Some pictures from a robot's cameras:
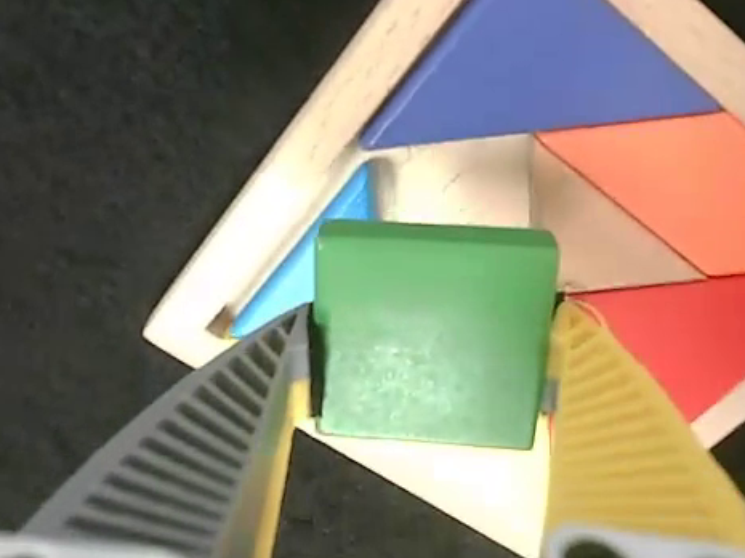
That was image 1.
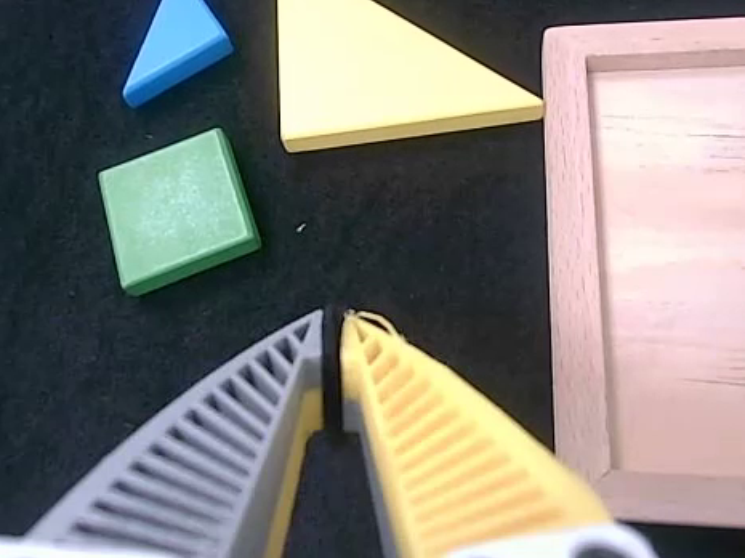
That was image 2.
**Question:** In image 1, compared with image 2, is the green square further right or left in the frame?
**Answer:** Right

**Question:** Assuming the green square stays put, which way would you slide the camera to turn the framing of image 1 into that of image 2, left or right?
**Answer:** Right

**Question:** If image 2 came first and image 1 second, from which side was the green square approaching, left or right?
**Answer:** Left

